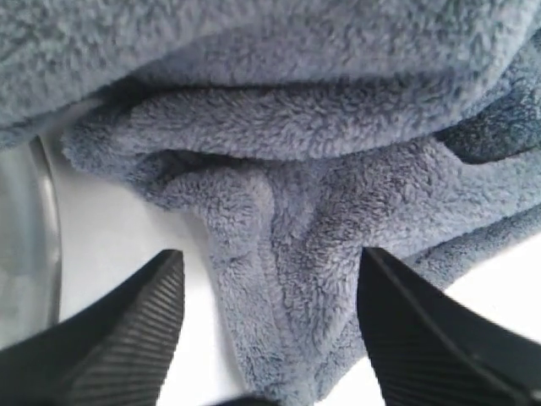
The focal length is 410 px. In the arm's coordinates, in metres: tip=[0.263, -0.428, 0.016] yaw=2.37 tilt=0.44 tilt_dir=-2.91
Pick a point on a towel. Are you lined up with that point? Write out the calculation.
Towel: at (287, 253)
Where the gripper would land: (252, 273)
Error right in the image ≈ 0.013 m
Error up in the image ≈ 0.007 m
Image right, in the arm's axes = (cos(yaw), sin(yaw)) = (cos(2.37), sin(2.37)) = (-0.717, 0.697)
Image up, in the arm's axes = (-sin(yaw), cos(yaw)) = (-0.697, -0.717)
Move = error right · image right + error up · image up = 0.013 · (-0.717, 0.697) + 0.007 · (-0.697, -0.717) = (-0.014, 0.004) m
New position = tip + move = (0.263, -0.428) + (-0.014, 0.004) = (0.249, -0.424) m
Distance to move = √((-0.014)² + 0.004²) = 0.015 m
Lined up (within 0.02 m)? 0.015 < 0.02, so yes
